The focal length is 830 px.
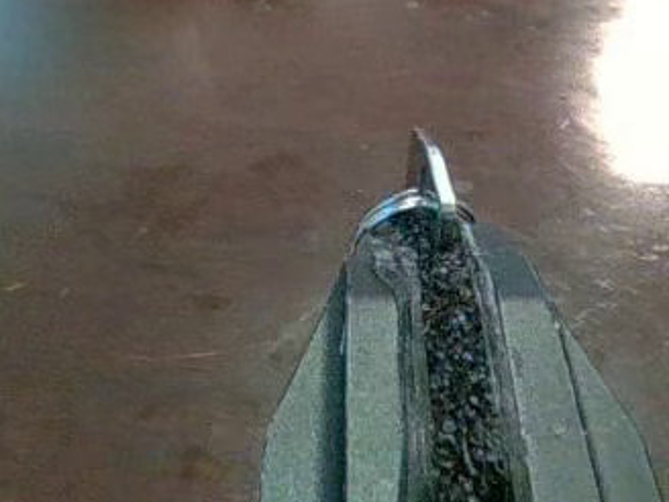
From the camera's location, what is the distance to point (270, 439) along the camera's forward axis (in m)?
0.076

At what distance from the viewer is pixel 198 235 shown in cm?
23.0

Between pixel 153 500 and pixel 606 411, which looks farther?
pixel 153 500

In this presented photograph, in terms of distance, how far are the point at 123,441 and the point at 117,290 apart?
0.047 meters

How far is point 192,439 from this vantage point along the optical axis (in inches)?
7.15

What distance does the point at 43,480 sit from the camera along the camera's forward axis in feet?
0.587

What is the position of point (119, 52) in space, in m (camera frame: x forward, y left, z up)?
(0.314, 0.083, 0.077)

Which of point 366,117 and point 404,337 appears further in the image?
point 366,117

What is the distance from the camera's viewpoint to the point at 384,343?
8.0 centimetres

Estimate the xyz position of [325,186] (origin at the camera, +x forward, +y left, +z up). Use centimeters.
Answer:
(23.9, 0.3, 1.9)

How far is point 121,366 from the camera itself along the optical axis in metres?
0.199

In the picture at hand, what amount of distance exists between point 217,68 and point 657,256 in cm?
16.7

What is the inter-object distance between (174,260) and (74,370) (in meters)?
0.040

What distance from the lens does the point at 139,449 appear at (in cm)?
18.2

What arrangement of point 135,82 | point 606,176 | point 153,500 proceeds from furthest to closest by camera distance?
1. point 135,82
2. point 606,176
3. point 153,500

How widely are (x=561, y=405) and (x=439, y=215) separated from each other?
0.099ft

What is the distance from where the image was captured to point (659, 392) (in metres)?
0.175

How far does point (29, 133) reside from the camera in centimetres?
27.9

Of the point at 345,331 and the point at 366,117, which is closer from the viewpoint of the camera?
the point at 345,331

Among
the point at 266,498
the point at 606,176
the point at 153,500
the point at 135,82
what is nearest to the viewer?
the point at 266,498

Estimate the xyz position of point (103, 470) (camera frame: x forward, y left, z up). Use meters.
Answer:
(0.179, 0.048, -0.045)

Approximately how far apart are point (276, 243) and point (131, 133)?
3.11 inches
